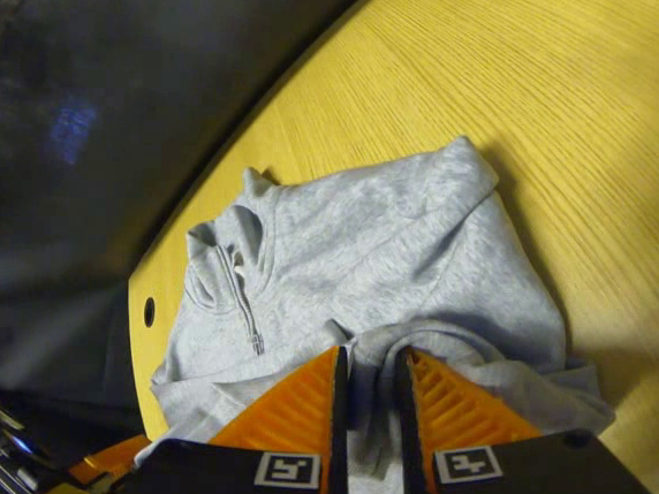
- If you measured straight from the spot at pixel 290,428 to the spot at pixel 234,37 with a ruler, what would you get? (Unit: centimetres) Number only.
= 37.7
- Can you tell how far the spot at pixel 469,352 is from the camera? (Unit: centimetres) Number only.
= 13.0
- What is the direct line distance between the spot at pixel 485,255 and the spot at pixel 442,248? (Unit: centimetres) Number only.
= 2.4
